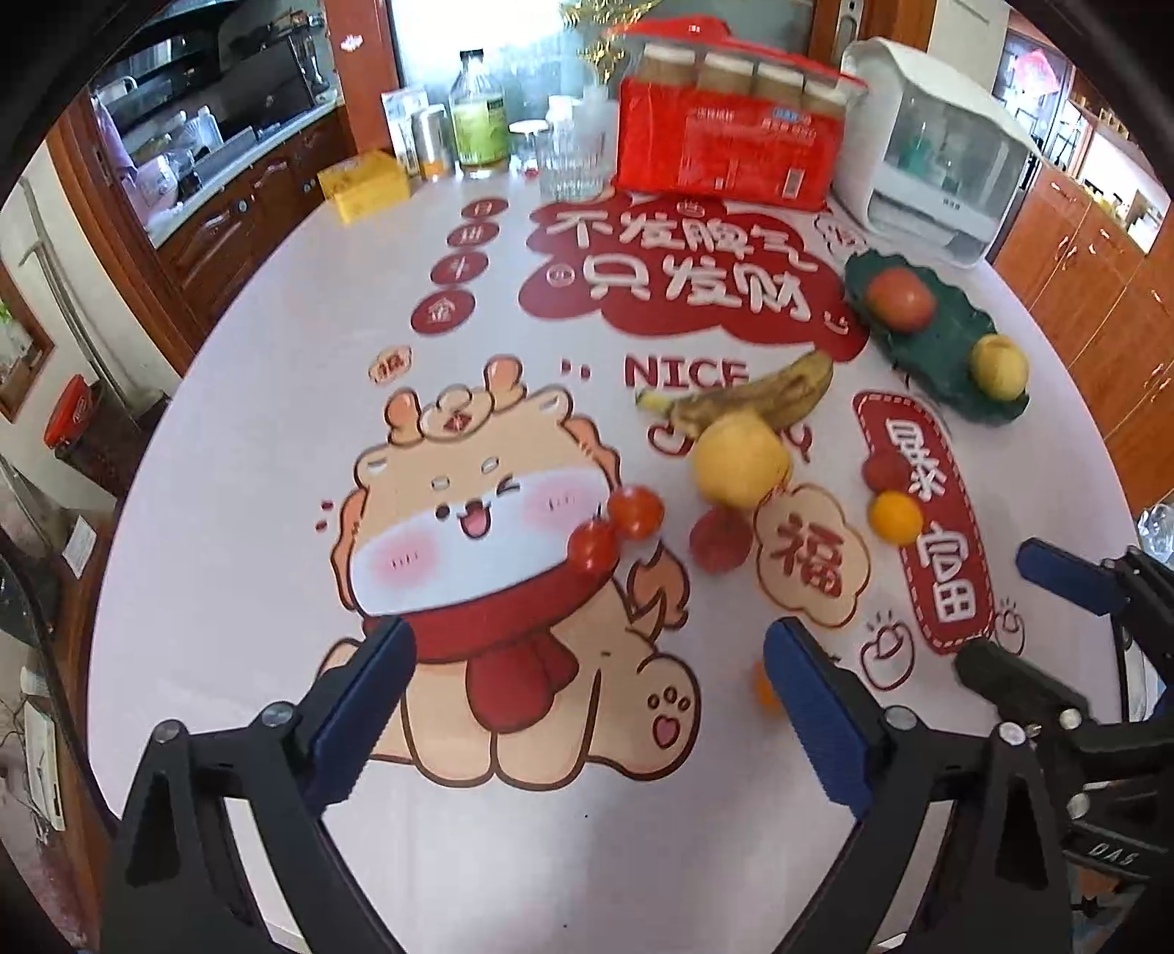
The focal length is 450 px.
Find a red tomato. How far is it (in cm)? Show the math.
Pixel: (633, 508)
Edge pixels: (621, 486), (652, 534)
Span in pixels = sqrt((652 - 621)^2 + (534 - 486)^2) = 57 px
Real span: about 3.0 cm
Depth = focal length * real span / span in pixels = 450 * 3.0 / 57 = 23.7 cm
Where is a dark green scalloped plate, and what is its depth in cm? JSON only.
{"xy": [935, 356], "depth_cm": 31.9}
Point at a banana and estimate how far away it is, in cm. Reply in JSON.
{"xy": [784, 395], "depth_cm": 25.6}
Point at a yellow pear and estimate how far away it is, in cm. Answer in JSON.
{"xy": [739, 459], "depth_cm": 21.7}
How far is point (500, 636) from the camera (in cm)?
22.1
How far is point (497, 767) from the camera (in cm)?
18.9
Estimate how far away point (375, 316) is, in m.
0.34
